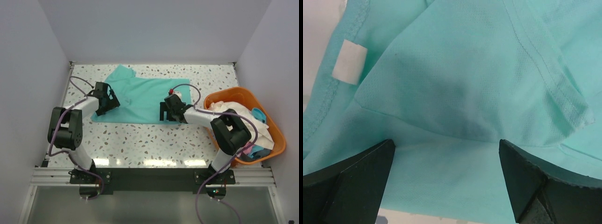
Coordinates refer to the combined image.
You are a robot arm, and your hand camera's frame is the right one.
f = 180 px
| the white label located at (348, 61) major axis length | 1 in. |
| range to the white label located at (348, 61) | 5 in. |
